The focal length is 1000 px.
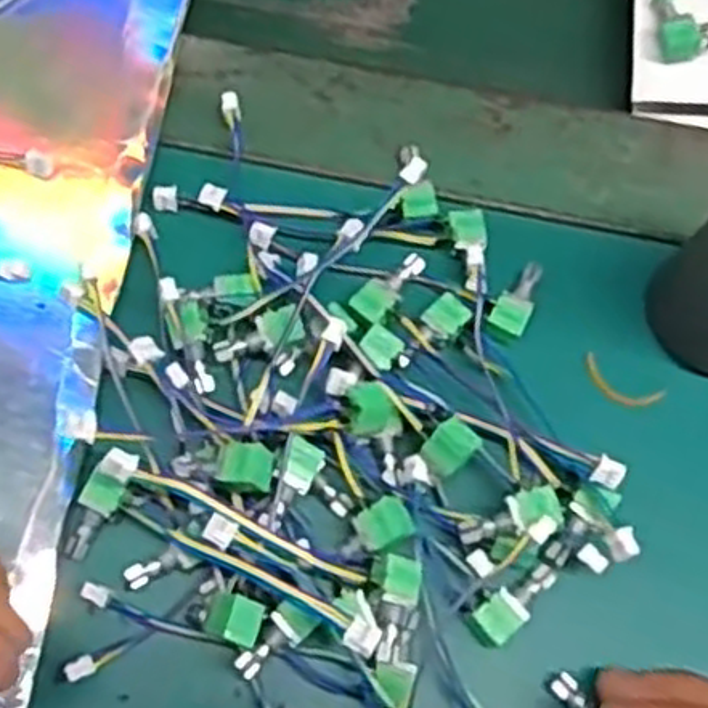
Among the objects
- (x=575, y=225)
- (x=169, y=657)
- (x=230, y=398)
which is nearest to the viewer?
(x=169, y=657)

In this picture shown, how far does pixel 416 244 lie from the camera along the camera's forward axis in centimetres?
32.7

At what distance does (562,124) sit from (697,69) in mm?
52

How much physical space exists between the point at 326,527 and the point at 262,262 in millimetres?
85

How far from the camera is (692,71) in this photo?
1.198 feet

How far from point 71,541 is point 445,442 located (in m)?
0.110

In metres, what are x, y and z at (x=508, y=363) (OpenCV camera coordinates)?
(0.047, 0.003, 0.322)

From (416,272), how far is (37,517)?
0.138 metres

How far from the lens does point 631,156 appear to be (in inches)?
14.15

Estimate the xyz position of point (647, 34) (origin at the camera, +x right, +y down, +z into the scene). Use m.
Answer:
(0.105, -0.116, 0.371)

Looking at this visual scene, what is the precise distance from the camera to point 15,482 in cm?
27.5

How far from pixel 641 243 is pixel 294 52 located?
0.138 metres

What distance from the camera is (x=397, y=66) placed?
1.188ft

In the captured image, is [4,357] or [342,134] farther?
[342,134]

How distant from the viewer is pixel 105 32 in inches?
13.17

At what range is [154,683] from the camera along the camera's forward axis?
10.84 inches

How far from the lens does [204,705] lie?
276 mm

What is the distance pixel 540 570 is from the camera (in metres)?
0.298

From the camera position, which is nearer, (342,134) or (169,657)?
(169,657)

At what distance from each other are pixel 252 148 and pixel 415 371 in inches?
3.66

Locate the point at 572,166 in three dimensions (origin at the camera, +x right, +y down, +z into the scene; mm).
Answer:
(75, -66, 354)

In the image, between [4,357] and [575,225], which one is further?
[575,225]

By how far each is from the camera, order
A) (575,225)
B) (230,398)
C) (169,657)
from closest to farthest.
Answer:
(169,657)
(230,398)
(575,225)
